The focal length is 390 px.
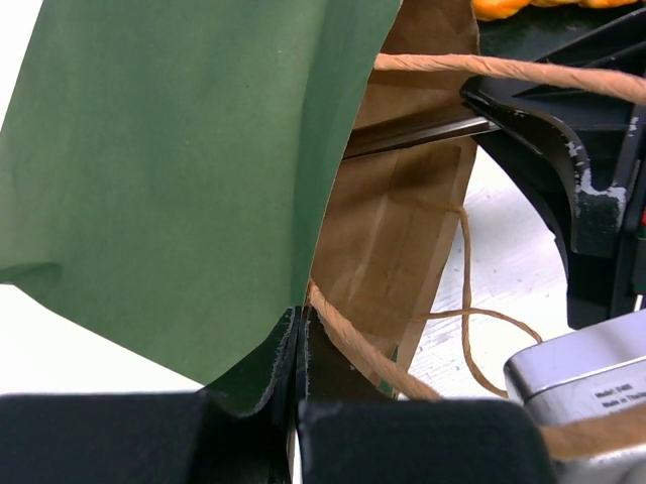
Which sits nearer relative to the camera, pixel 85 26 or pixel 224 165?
pixel 224 165

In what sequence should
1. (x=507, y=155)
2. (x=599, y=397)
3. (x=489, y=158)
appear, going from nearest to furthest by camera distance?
(x=599, y=397), (x=507, y=155), (x=489, y=158)

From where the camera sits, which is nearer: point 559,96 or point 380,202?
point 559,96

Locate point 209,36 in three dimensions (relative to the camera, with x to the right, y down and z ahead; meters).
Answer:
(-0.064, -0.112, 0.209)

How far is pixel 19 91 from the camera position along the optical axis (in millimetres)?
272

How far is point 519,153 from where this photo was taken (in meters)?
0.173

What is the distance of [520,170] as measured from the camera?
0.557ft

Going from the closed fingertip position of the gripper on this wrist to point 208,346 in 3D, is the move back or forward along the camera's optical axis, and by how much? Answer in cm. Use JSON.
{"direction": "forward", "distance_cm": 5.3}

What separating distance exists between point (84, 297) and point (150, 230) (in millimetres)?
72

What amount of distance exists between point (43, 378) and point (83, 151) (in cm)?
21.1

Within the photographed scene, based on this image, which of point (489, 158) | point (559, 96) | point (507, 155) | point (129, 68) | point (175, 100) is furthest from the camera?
point (489, 158)

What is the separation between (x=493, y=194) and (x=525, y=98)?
0.176 metres

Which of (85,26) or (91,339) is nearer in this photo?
(85,26)

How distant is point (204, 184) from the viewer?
0.202 metres

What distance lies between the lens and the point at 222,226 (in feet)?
0.638

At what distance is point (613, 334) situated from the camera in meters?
0.084

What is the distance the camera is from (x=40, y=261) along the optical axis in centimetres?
26.1

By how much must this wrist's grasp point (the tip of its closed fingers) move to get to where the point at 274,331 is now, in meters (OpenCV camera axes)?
(-0.008, 0.001, -0.034)

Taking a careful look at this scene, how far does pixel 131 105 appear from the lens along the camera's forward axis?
236 millimetres

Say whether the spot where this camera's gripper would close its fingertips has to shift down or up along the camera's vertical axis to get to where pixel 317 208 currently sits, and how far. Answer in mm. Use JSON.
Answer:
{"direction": "up", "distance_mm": 38}

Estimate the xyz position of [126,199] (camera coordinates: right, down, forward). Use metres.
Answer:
(-0.120, -0.027, 0.232)

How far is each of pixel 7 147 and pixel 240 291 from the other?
220 mm

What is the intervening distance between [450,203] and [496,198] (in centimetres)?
9.3

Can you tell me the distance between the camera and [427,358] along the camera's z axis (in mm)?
311

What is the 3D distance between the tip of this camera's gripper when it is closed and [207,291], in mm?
75

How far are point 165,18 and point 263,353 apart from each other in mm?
221

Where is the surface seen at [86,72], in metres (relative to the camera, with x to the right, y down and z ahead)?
(-0.159, -0.113, 0.254)
